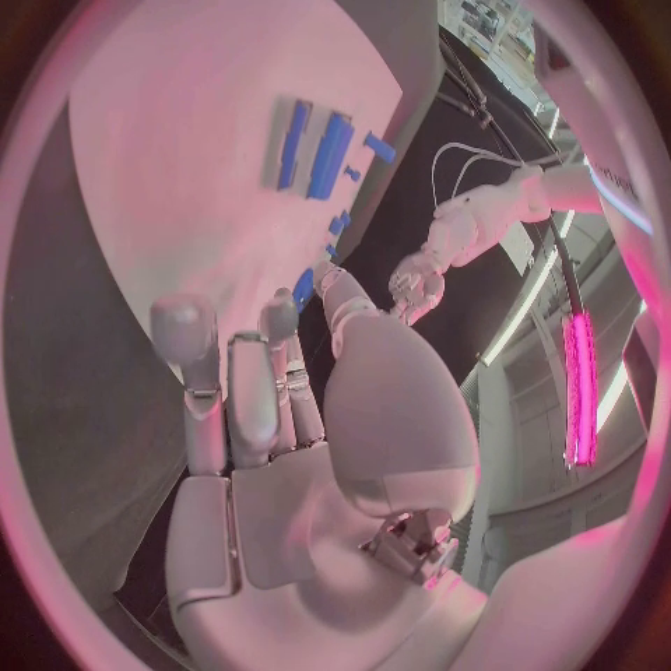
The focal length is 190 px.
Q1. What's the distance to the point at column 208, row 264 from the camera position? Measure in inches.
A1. 4.4

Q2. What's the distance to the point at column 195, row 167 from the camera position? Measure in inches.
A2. 2.5

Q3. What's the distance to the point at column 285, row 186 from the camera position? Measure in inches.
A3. 4.8

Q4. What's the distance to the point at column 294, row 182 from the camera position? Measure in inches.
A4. 5.4

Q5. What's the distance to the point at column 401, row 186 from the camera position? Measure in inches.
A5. 24.7

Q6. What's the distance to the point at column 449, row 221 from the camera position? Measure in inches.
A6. 11.6

